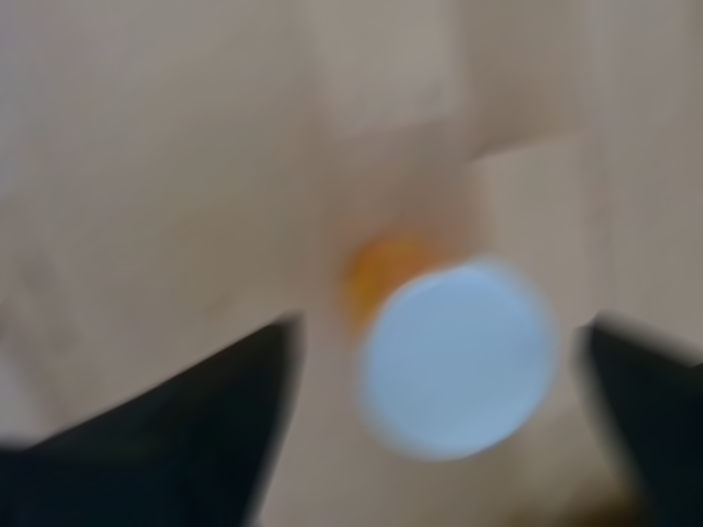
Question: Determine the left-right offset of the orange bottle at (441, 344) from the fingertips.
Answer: left by 3 millimetres

